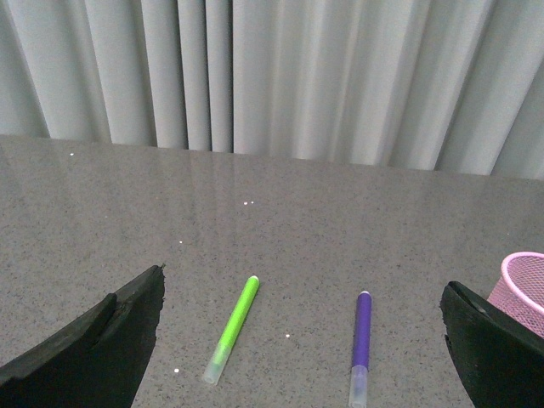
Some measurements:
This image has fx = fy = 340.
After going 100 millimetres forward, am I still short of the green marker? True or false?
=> true
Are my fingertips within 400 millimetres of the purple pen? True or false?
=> true
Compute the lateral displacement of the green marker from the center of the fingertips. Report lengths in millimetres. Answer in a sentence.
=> Seen from the wrist camera, the green marker is offset from the fingertips by 54 millimetres left.
